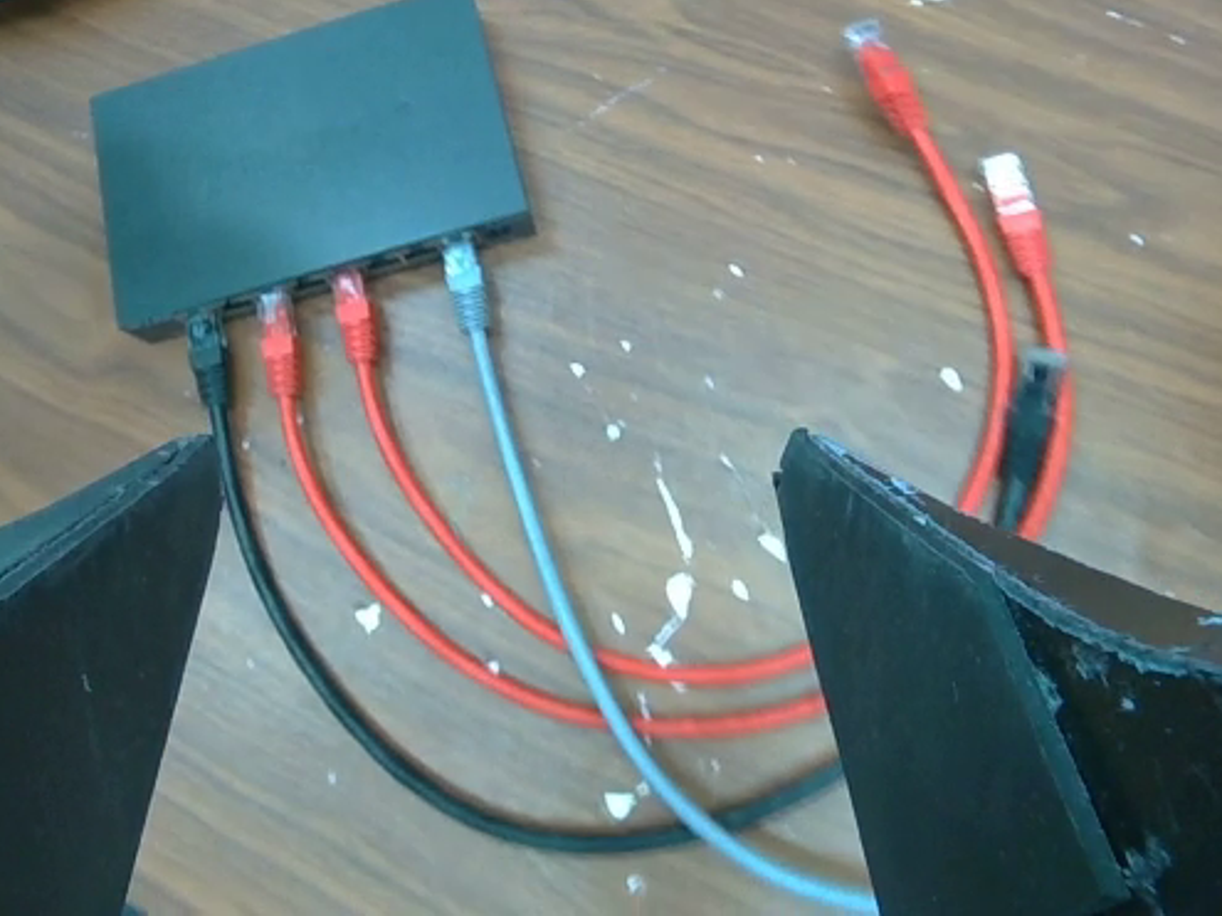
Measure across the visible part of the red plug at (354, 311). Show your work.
Actual span ≈ 3.6 cm
Edge pixels: (348, 270), (364, 365)
Apparent span = √((364 - 348)² + (365 - 270)²) = 96 px
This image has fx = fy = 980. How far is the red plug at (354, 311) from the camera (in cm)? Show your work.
Distance from the camera = focal length × actual span / apparent span = 980 × 3.6 / 96 = 36.8 cm
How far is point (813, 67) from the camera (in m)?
0.366
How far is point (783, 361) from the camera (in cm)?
34.1
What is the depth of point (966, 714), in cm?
8.8
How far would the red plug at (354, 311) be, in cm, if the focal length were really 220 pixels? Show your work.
Distance from the camera = focal length × actual span / apparent span = 220 × 3.6 / 96 = 8.2 cm
